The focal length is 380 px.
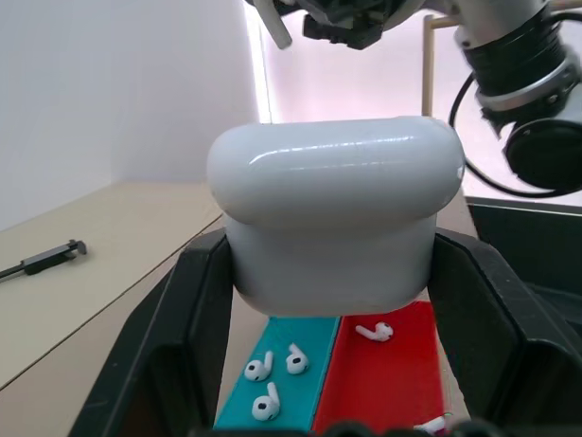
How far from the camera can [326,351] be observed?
291mm

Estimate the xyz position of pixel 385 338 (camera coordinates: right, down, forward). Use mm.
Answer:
(75, 96, 294)

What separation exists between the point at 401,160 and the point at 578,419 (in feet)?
0.163

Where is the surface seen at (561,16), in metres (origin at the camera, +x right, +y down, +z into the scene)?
(0.186, -0.139, 0.255)

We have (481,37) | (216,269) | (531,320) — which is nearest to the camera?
(531,320)

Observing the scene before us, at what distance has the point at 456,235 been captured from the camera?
0.288 ft

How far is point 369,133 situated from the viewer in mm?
74

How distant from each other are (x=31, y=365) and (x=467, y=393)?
0.364m

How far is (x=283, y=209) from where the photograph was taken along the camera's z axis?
0.240ft

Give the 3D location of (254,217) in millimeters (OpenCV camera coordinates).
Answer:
(-7, 0, 75)

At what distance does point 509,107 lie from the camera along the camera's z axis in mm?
273

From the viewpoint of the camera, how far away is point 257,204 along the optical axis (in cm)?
7.2

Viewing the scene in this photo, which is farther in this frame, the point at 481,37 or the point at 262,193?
the point at 481,37

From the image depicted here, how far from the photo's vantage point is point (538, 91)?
0.845 feet

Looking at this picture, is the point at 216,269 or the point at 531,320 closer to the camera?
the point at 531,320

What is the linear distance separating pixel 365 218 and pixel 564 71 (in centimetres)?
26.5

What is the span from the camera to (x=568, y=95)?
0.257 m

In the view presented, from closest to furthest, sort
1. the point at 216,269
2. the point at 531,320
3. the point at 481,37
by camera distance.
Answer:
1. the point at 531,320
2. the point at 216,269
3. the point at 481,37

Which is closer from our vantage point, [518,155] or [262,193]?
[262,193]

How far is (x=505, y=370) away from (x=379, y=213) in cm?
3.4

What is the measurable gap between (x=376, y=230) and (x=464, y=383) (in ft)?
0.117

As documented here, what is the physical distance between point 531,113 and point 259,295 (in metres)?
0.271

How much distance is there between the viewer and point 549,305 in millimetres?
64
